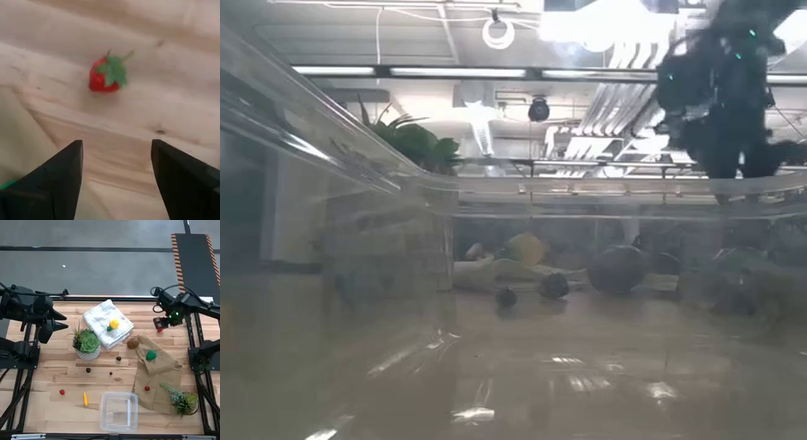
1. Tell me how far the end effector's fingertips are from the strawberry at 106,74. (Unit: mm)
84
